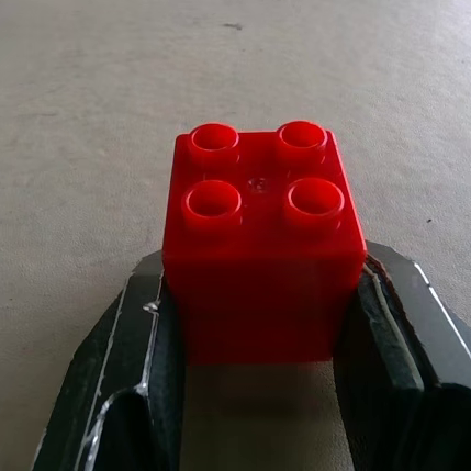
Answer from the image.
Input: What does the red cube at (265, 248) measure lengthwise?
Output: 0.044m, roughly.
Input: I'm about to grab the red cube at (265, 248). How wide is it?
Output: Around 0.031m, I'd say.
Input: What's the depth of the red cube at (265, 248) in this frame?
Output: Approximately 0.067m.
